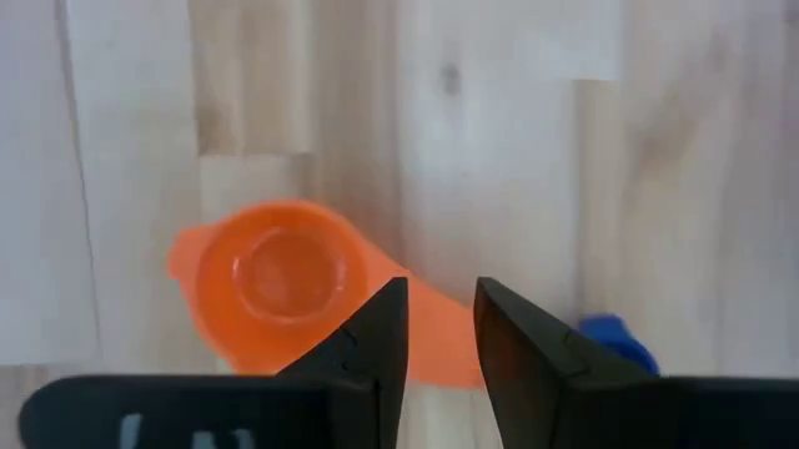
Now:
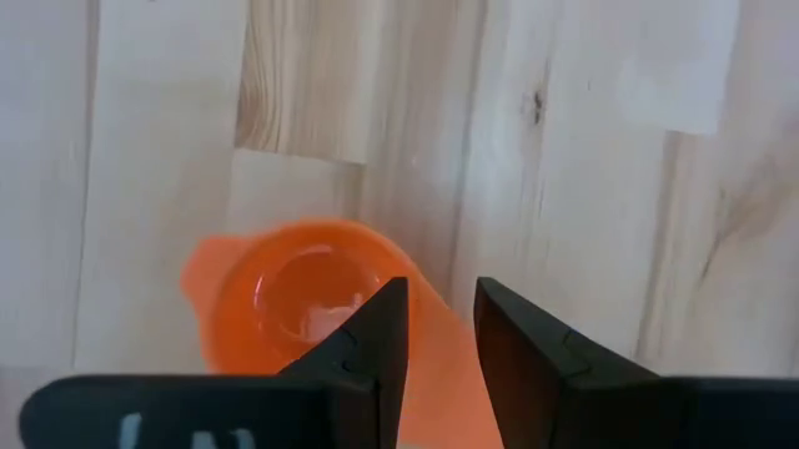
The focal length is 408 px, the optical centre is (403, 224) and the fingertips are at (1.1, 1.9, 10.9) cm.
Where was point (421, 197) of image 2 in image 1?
[364, 174]
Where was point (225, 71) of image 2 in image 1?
[180, 95]
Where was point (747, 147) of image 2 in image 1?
[646, 89]
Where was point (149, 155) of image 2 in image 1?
[130, 172]
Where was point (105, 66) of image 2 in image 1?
[83, 104]
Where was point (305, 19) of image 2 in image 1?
[239, 38]
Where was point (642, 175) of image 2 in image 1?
[555, 125]
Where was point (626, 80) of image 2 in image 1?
[527, 43]
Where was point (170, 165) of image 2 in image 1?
[148, 178]
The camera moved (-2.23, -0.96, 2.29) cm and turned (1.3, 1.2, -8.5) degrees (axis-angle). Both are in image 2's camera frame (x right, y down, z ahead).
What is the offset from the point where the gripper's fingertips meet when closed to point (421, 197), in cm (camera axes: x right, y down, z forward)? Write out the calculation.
Match in image 1: (364, 174)
Lens distortion: small
Corrected for the turn = (364, 174) rotated by (-1.3, -1.2, 8.5) degrees = (363, 177)
Shift in x = 363 - 421 = -58 px
Pixels from centre = 363 - 403 = -40 px
Depth = (focal length * move right - pixels from centre * move ahead) / shift = (408 * (-2.23) - (-40) * 2.29) / (-58) = (-909.84 - (-91.6)) / (-58) = -818.24 / (-58) = 14.1 cm
Right of the camera = (x - centre x) * depth / focal length = (421 - 403) * 14.1 / 408 = 0.6 cm
Down from the camera = (y - centre y) * depth / focal length = (197 - 224) * 14.1 / 408 = -0.9 cm
Offset = (right, down, depth) - fingertips = (0.6, -0.9, 14.1) - (1.1, 1.9, 10.9) = (-0.5, -2.8, 3.2) cm
If I closed now, would that point be between the fingertips? no
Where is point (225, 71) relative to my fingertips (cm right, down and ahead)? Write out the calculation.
Match in image 1: (180, 95)
Lens distortion: small
Corrected for the turn = (180, 95) rotated by (-1.3, -1.2, 8.5) degrees = (192, 72)
Shift in x = 192 - 225 = -33 px
Pixels from centre = 192 - 403 = -211 px
Depth = (focal length * move right - pixels from centre * move ahead) / shift = (408 * (-2.23) - (-211) * 2.29) / (-33) = (-909.84 - (-483.19)) / (-33) = -426.65 / (-33) = 12.9 cm
Right of the camera = (x - centre x) * depth / focal length = (225 - 403) * 12.9 / 408 = -5.6 cm
Down from the camera = (y - centre y) * depth / focal length = (71 - 224) * 12.9 / 408 = -4.8 cm
Offset = (right, down, depth) - fingertips = (-5.6, -4.8, 12.9) - (1.1, 1.9, 10.9) = (-6.7, -6.7, 2.0) cm
If I closed now, would that point be between the fingertips? no
